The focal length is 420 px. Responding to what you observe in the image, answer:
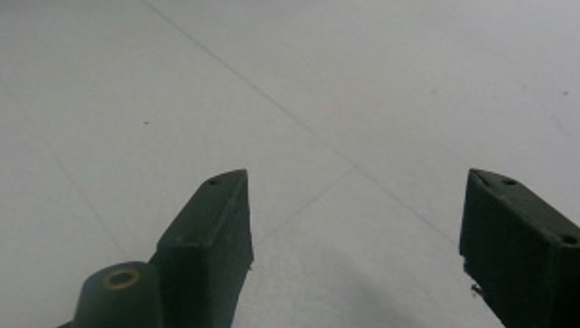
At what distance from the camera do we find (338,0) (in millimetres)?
256

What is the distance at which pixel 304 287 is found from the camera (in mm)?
147

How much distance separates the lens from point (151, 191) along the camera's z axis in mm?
177

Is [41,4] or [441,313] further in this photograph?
[41,4]

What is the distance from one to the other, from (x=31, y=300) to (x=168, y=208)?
56mm

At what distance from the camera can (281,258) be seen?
6.06 inches

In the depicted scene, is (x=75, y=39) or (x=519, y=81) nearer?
(x=519, y=81)

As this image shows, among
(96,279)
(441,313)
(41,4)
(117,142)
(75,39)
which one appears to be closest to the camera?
(96,279)

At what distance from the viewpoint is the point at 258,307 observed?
143mm

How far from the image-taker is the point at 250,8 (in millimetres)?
256

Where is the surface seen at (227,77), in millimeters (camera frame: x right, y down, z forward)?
(-31, -45, 218)

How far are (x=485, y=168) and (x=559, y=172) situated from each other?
0.031 m

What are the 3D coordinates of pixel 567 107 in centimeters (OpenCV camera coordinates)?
(13.3, -2.7, 18.9)

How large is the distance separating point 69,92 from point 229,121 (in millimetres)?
87

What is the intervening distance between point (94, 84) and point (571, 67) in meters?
0.247

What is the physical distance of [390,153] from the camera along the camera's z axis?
0.180 metres

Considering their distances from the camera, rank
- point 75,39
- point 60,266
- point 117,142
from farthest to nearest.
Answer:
point 75,39 > point 117,142 > point 60,266

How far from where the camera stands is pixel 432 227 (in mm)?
156

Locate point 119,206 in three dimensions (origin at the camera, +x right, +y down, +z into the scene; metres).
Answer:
(-0.069, 0.018, 0.174)

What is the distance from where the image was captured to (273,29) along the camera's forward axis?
241 millimetres

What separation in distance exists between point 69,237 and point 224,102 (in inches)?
3.52

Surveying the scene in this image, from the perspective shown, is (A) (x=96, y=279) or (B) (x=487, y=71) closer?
(A) (x=96, y=279)

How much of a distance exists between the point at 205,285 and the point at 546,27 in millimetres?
244
